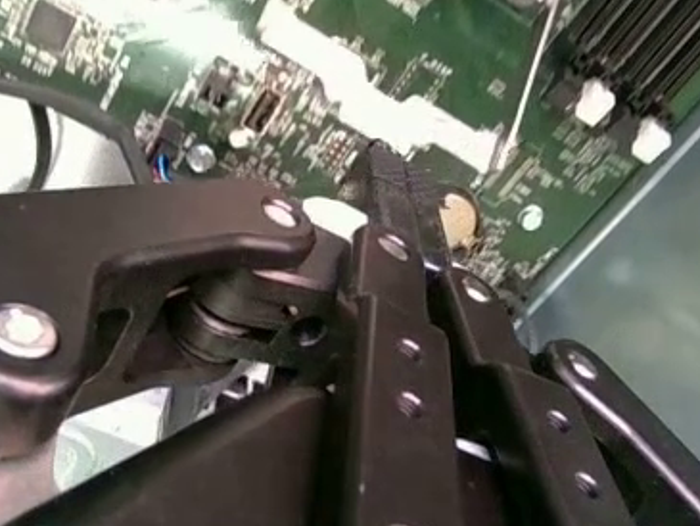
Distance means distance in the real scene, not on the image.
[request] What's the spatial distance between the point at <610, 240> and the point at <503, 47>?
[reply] roughly 6.7 cm
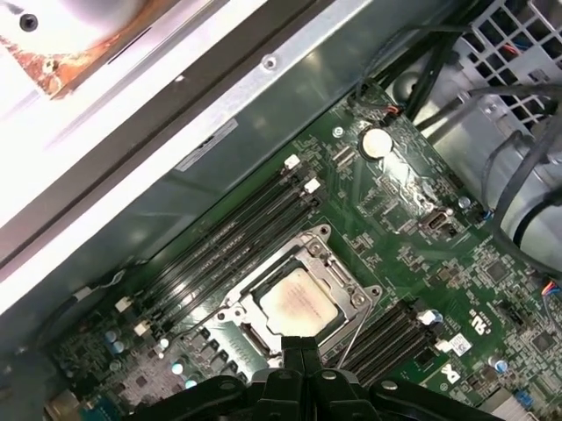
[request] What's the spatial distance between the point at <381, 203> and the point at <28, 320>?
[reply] roughly 21.8 cm
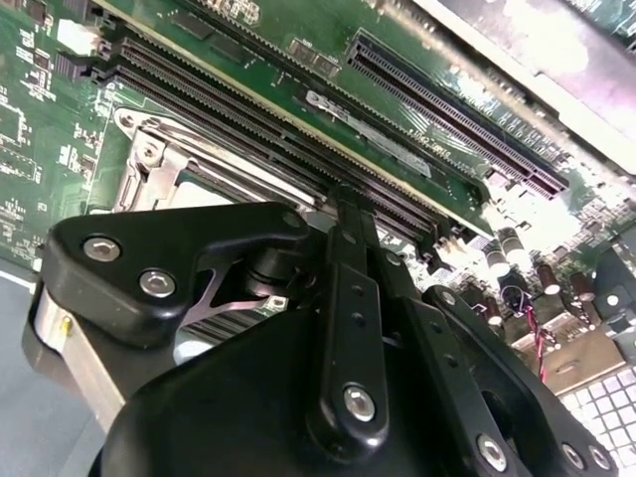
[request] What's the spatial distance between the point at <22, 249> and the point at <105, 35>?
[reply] roughly 13.9 cm
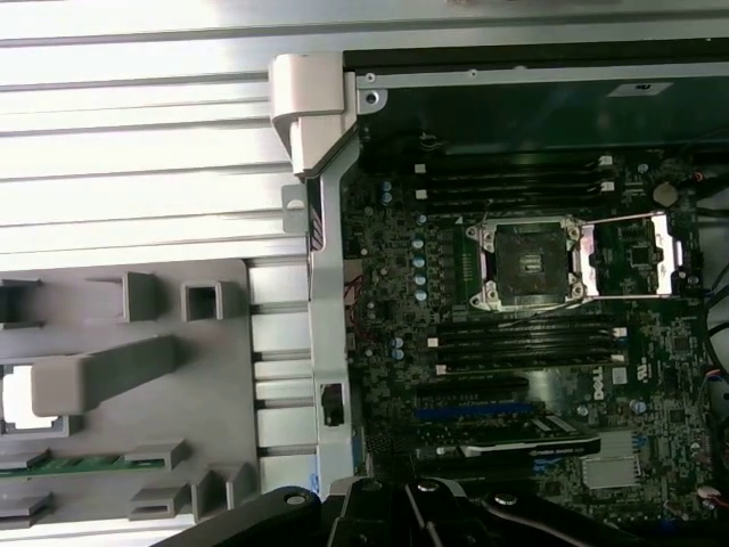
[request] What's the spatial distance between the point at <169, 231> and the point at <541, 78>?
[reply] roughly 30.5 cm
